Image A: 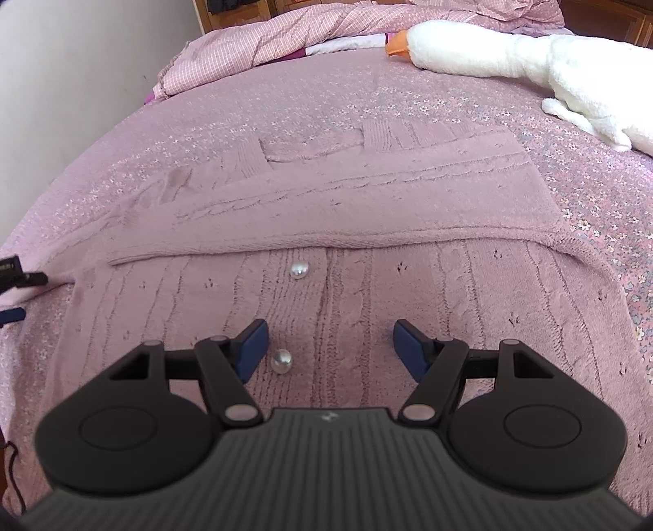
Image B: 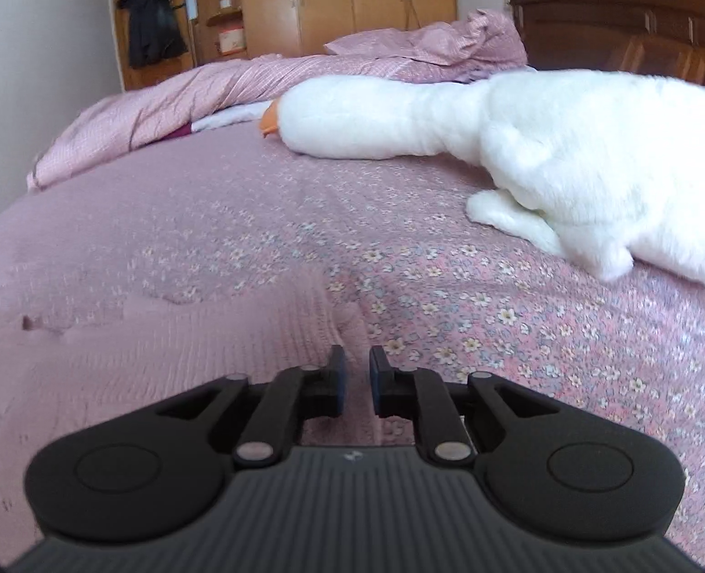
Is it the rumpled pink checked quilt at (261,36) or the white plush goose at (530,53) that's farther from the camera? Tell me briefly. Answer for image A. I think the rumpled pink checked quilt.
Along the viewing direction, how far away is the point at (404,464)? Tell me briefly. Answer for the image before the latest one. Its depth is about 4.2 centimetres.
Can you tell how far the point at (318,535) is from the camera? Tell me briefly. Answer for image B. Depth: 4.0 centimetres.
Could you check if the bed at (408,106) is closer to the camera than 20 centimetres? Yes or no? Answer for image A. No
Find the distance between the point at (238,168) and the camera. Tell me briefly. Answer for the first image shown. The point at (238,168) sits about 34.2 centimetres away.
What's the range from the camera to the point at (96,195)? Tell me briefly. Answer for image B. I'd estimate 50.7 centimetres.
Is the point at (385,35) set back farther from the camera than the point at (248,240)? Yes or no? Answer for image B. Yes
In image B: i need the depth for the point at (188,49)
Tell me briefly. 234.7 centimetres from the camera.
